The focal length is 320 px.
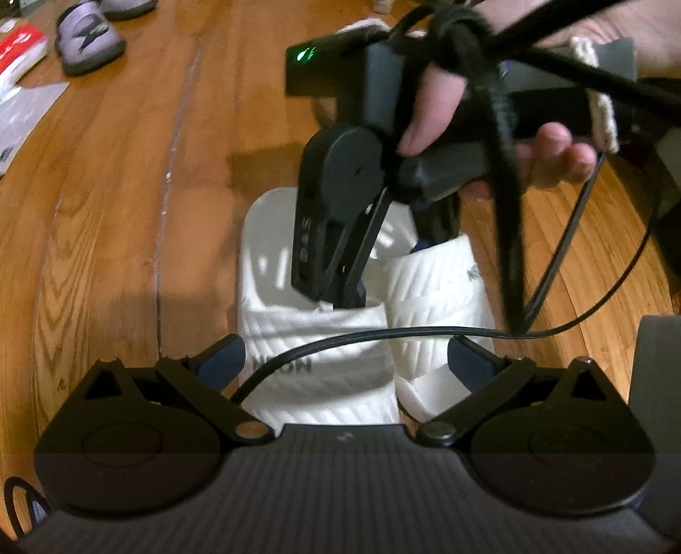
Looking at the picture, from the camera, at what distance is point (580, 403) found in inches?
2.25

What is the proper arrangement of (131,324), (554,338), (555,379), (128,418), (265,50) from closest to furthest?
(128,418) → (555,379) → (131,324) → (554,338) → (265,50)

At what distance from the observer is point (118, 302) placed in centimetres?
21.1

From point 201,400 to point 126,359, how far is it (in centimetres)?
18.6

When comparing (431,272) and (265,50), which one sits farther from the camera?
(265,50)

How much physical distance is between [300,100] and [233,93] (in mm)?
89

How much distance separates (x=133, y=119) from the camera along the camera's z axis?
0.959 feet

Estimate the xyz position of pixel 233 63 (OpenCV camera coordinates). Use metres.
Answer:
(-0.165, -0.300, 0.384)

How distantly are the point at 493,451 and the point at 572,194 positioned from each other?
64.2 centimetres

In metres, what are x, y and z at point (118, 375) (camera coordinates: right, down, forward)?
(-0.067, 0.033, 0.072)

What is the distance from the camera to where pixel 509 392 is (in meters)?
0.072

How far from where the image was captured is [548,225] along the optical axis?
42.1 cm

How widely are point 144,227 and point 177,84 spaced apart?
0.769 feet

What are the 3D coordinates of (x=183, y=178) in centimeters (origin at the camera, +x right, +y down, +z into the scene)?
(-16.0, -8.5, 27.7)

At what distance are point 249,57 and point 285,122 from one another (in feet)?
0.580

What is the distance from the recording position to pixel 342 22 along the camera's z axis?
559 millimetres

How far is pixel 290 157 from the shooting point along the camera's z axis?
0.327 meters

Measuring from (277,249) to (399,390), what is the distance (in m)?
0.152

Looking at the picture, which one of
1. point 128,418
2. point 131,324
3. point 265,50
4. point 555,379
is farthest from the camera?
point 265,50

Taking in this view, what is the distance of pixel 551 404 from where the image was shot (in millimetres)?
60

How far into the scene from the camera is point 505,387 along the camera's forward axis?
0.074m

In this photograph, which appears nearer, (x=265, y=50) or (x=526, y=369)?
(x=526, y=369)

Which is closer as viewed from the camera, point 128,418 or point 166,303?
point 128,418
